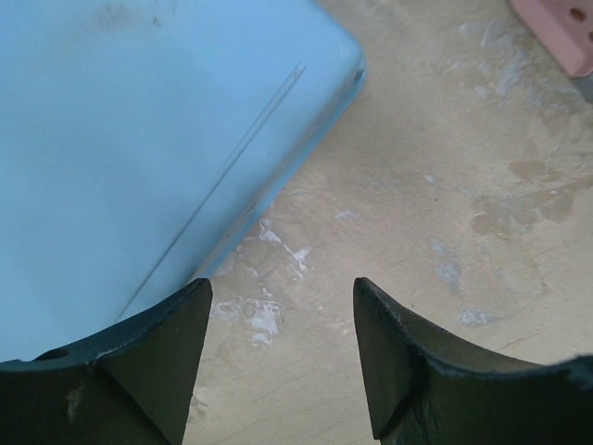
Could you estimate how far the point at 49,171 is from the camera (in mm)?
128

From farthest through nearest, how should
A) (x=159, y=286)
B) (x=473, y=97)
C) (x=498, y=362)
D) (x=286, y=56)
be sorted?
1. (x=473, y=97)
2. (x=159, y=286)
3. (x=286, y=56)
4. (x=498, y=362)

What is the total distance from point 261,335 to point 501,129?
0.19 meters

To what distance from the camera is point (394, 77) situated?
193 mm

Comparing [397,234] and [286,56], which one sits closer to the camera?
[286,56]

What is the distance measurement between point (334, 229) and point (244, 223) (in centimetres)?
5.5

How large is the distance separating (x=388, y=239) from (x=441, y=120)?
0.07 m

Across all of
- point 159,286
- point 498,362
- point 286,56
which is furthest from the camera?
point 159,286

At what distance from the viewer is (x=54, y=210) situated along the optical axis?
13.2cm

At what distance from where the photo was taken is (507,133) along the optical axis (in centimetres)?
19.9

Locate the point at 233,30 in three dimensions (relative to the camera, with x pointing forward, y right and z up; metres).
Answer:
(0.114, -0.022, 0.062)

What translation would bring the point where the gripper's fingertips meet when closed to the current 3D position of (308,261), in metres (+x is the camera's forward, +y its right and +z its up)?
(0.078, 0.012, 0.002)

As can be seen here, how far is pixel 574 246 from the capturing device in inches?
8.46

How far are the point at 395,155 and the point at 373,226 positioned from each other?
0.143 feet

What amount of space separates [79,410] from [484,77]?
0.717ft

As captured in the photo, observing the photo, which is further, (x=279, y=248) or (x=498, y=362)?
(x=279, y=248)

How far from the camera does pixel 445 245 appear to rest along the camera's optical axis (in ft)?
0.72

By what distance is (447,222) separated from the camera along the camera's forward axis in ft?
0.70

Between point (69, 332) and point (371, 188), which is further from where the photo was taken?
point (371, 188)

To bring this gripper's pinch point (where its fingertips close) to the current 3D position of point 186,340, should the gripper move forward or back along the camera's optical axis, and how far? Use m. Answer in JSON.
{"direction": "back", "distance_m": 0.035}

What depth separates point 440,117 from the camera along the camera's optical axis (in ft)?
0.65

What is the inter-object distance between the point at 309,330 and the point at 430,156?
13.3 cm

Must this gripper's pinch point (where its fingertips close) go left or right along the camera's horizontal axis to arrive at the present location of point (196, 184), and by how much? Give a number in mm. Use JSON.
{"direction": "left", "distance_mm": 29}

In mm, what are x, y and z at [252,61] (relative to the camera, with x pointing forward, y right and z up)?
(116, -16, 53)

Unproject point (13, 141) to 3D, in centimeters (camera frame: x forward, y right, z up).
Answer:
(12.5, -10.1, 3.0)

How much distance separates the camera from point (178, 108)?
121 mm

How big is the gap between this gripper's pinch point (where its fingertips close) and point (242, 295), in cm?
9.4
